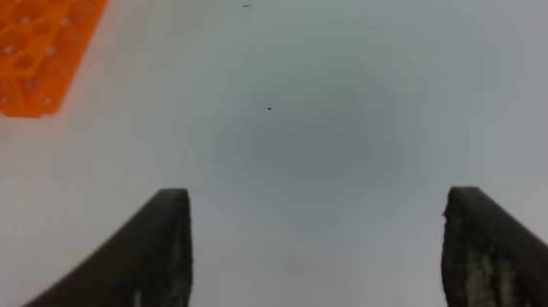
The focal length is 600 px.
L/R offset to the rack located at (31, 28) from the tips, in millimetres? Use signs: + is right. -188
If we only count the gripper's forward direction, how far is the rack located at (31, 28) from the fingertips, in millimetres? 329
